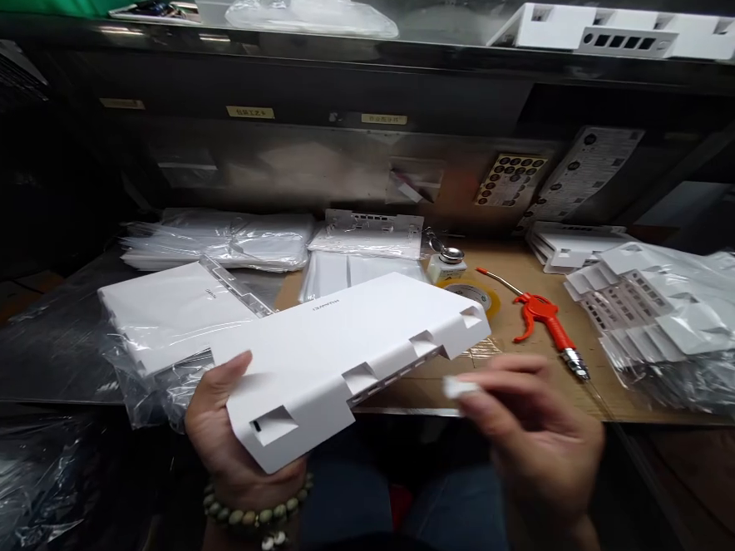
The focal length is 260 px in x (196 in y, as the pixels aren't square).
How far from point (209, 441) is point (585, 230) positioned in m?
0.807

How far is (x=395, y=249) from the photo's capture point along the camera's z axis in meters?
0.517

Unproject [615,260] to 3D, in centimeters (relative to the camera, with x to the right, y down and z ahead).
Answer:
(38.7, -3.1, 38.3)

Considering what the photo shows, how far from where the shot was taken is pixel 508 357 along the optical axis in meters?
0.162

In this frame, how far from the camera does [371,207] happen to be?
0.657m

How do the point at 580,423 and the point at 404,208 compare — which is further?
the point at 404,208

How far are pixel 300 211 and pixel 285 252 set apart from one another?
201 mm

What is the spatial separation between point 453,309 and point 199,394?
210 mm

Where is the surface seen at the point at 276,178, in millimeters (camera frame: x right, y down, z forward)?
(-242, -345, 736)

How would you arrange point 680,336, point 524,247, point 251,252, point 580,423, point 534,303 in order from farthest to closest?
point 524,247 → point 251,252 → point 534,303 → point 680,336 → point 580,423

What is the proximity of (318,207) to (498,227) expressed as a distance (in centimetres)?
44.0

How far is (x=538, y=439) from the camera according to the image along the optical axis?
0.142 meters

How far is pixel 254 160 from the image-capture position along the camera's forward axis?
2.462 ft

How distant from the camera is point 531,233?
2.020ft

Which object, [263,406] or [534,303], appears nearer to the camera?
[263,406]

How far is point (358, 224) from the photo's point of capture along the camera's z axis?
1.967 feet

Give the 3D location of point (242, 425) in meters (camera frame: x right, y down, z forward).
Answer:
(-0.074, 0.119, 0.155)

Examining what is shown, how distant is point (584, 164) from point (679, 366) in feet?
1.463

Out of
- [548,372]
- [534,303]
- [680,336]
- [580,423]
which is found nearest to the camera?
[580,423]

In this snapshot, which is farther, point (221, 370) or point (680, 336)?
point (680, 336)

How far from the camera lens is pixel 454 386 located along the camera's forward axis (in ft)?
0.472

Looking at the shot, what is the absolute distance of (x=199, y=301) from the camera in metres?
0.393

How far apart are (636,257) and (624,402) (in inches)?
10.76
